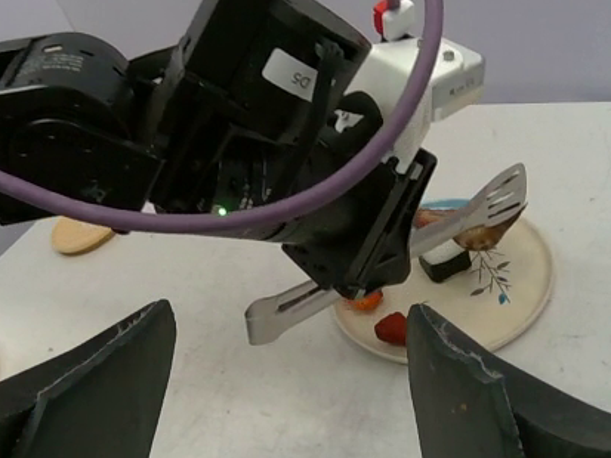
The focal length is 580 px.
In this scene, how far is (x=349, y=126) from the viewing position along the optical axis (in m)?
0.306

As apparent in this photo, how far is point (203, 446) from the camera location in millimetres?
493

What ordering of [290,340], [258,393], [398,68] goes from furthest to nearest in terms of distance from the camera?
[290,340] > [258,393] > [398,68]

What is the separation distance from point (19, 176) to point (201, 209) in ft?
0.248

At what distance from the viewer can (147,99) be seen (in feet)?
0.871

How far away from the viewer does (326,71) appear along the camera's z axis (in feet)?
0.785

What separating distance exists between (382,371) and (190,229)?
1.037ft

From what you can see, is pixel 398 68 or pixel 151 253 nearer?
pixel 398 68

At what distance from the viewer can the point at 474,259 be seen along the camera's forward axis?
547mm

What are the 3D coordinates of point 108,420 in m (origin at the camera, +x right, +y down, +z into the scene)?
(-0.036, 0.035, 0.103)

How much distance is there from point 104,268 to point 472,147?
0.487 metres

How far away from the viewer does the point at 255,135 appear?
25.3cm

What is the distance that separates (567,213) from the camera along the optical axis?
0.567 metres

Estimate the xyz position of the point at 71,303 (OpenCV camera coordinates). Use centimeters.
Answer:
(-28.8, 9.2, 71.3)

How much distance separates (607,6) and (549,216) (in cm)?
25.0

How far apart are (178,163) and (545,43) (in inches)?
22.81

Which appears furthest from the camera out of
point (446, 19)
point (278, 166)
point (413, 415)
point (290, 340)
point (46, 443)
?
point (446, 19)

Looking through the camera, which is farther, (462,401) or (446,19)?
(446,19)

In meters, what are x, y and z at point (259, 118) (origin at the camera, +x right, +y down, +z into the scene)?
(-0.019, -0.047, 0.248)

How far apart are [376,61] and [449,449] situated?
22.9 cm

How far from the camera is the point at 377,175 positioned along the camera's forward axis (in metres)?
0.316

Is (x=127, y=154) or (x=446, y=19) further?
(x=446, y=19)

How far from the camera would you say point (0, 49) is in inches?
9.95
